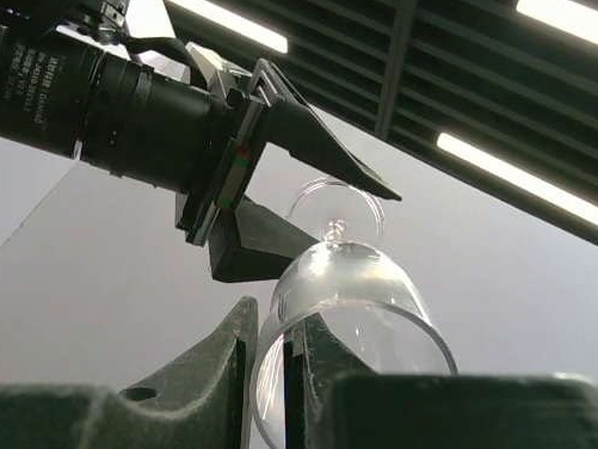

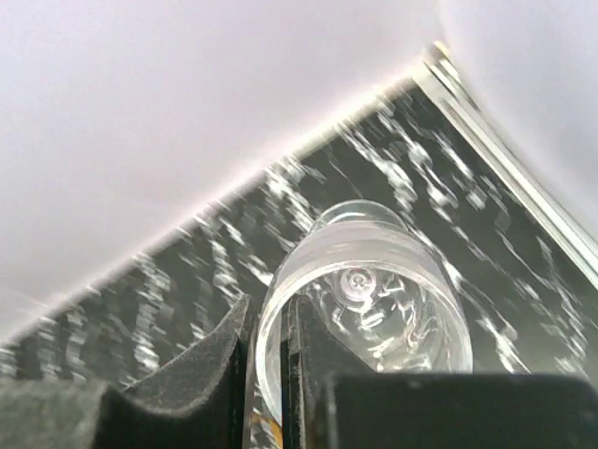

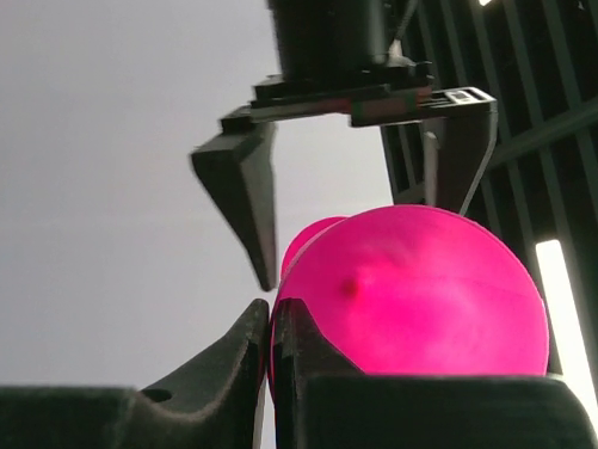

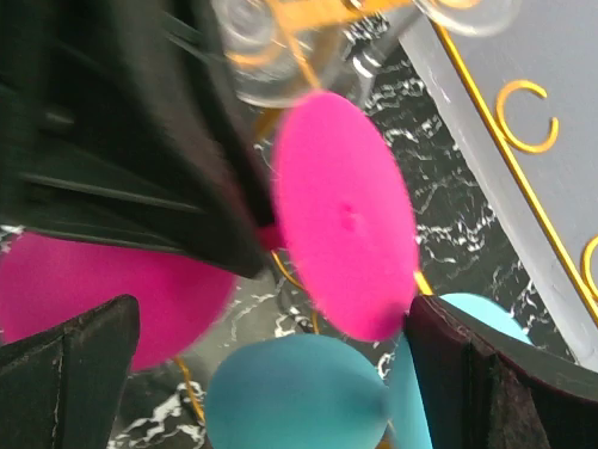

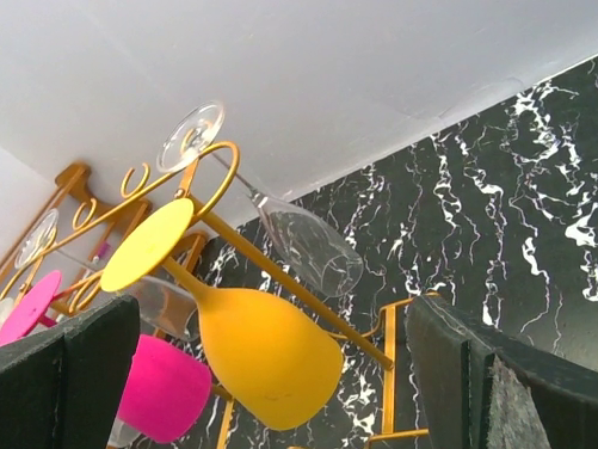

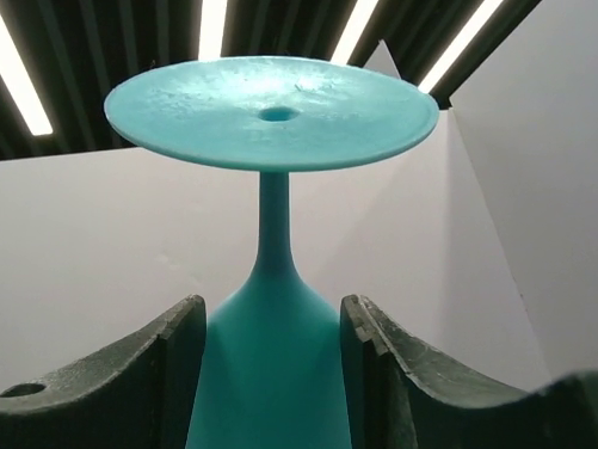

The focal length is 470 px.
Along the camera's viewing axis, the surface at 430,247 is 0.92 metres out.
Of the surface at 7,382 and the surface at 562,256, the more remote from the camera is the surface at 562,256.
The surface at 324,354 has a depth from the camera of 0.14 metres.
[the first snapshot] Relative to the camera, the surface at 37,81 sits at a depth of 0.21 metres.
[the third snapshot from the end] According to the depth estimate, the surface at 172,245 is 0.15 metres from the camera.
